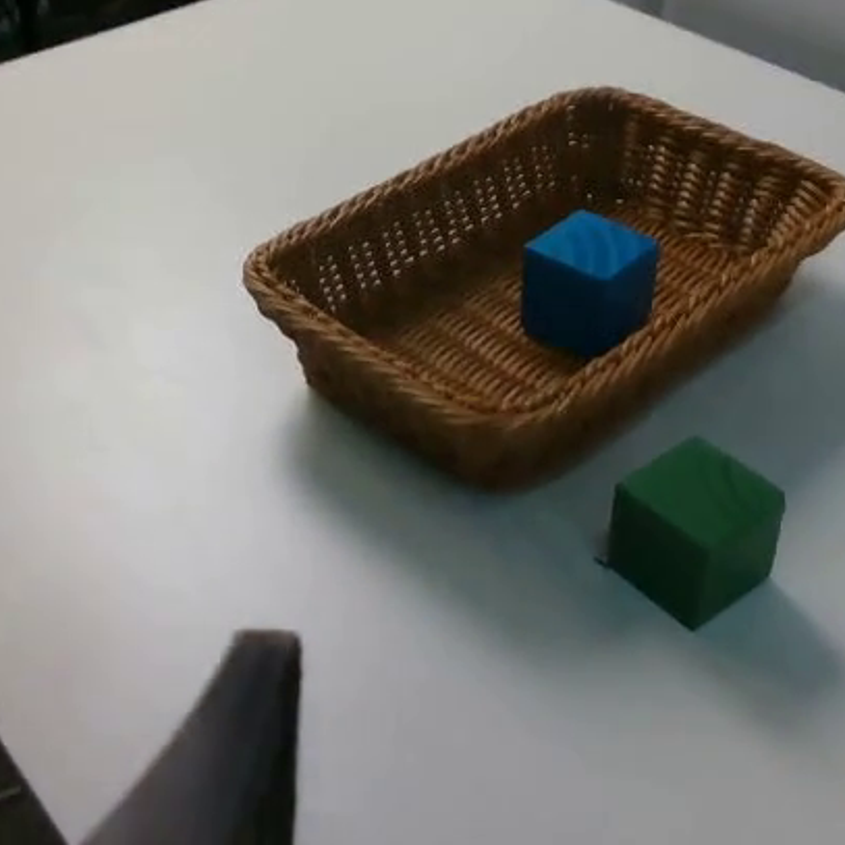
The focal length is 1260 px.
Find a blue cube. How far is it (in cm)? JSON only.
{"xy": [586, 279], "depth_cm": 61.6}
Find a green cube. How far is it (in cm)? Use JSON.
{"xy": [696, 526], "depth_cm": 50.2}
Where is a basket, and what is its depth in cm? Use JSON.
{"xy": [374, 358], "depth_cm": 56.4}
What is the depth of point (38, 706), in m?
0.508
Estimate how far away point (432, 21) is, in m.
1.014
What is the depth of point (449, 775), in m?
0.476
